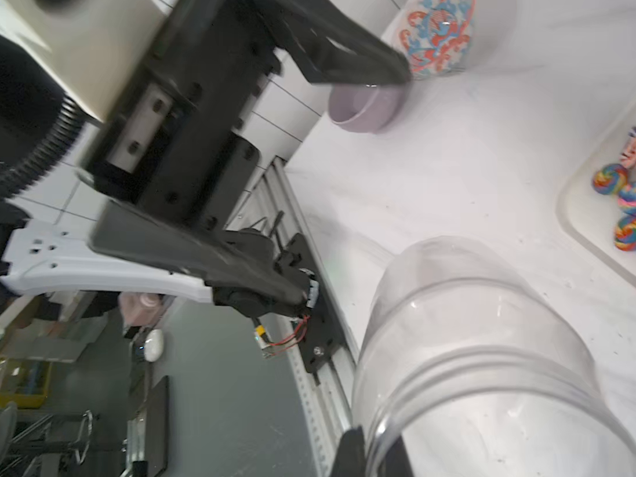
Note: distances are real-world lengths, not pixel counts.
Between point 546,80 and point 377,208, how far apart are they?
0.241 metres

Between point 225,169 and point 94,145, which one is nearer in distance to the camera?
point 94,145

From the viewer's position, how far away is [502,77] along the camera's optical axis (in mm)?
418

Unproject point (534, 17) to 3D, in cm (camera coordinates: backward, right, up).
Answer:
(-40.7, 24.8, 23.5)

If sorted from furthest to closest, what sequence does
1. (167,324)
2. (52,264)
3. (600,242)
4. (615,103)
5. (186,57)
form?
(167,324), (52,264), (615,103), (600,242), (186,57)

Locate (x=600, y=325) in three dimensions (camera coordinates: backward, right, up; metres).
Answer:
(-0.281, 0.223, -0.064)

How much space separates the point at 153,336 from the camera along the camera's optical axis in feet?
2.874

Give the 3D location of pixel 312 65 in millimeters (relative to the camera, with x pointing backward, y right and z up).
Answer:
(-186, -2, 77)

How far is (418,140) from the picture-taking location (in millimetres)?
491

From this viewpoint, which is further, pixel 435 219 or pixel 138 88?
pixel 435 219

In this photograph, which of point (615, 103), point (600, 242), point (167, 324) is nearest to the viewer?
point (600, 242)

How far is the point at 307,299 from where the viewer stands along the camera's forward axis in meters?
0.537

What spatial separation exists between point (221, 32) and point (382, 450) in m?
0.158

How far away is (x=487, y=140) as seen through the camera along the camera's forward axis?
0.411 metres

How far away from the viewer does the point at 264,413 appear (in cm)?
56.2

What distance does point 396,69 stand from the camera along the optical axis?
6.01 inches

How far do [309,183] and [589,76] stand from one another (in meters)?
0.422

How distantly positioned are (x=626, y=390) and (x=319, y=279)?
1.208ft

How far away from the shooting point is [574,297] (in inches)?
11.84

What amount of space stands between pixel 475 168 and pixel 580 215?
12.5 cm

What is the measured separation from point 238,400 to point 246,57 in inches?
21.06

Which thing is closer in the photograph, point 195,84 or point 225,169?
point 195,84

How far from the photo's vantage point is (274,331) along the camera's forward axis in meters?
0.582
